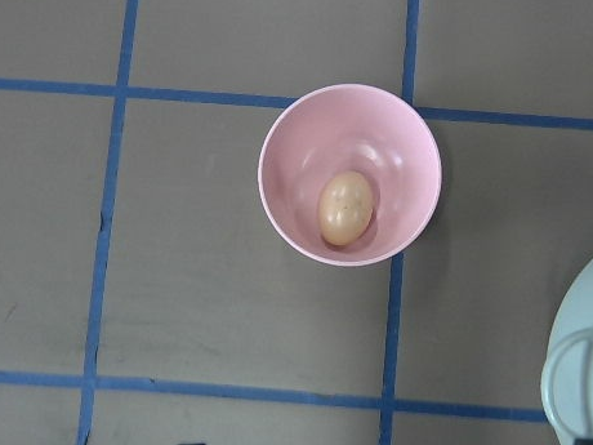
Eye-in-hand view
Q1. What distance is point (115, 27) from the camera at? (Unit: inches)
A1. 20.7 in

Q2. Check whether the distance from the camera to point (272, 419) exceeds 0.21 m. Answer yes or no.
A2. yes

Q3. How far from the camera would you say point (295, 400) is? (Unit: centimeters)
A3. 47.7 cm

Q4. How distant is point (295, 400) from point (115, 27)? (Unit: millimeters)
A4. 349 mm

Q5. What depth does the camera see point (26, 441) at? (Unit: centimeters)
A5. 49.1 cm

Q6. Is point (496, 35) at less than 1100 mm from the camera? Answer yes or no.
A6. yes

